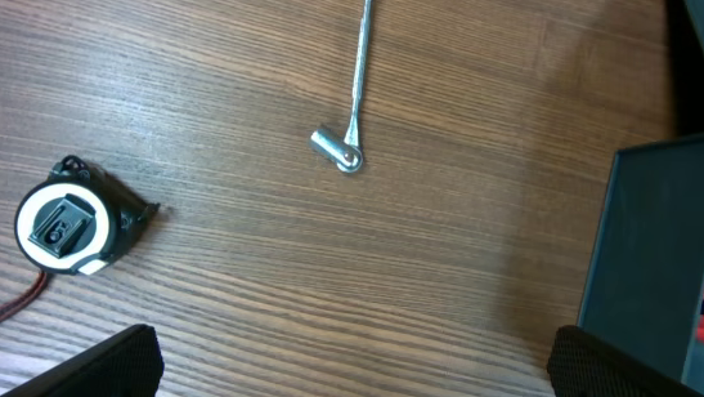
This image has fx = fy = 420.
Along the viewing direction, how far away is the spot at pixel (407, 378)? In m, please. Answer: 0.277 metres.
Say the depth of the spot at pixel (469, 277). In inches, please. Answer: 11.1 inches.
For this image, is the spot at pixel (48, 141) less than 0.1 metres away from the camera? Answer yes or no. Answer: No.
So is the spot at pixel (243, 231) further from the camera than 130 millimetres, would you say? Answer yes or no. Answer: Yes.
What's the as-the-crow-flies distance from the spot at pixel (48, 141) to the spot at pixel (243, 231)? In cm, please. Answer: 12.8 centimetres.
